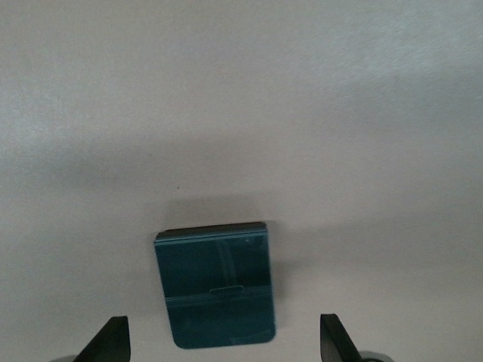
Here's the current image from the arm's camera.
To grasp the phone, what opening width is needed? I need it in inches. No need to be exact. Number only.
3
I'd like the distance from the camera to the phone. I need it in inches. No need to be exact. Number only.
8
